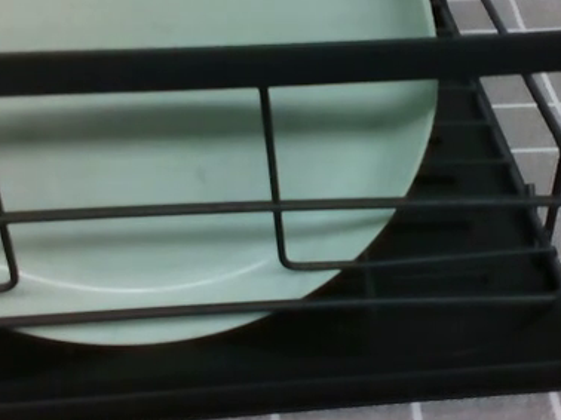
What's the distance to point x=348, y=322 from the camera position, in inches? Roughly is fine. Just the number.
13

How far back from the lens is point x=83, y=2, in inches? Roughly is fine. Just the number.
11

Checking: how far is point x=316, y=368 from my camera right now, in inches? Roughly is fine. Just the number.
12

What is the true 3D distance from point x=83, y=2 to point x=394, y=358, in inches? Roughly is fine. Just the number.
6

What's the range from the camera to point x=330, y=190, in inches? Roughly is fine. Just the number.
12

